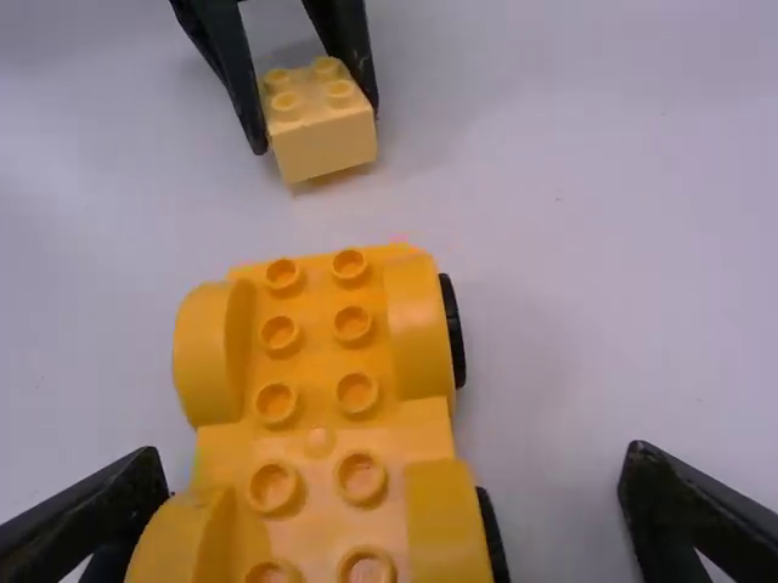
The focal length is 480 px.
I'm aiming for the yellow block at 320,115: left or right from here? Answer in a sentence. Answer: I'd say left.
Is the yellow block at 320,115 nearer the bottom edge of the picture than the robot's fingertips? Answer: No.
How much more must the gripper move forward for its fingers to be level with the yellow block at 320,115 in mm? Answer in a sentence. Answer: It's 84 mm.
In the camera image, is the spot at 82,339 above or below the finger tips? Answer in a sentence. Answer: The spot at 82,339 appears above the finger tips in the camera image.
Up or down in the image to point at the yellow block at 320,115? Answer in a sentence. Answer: Move up in the image.
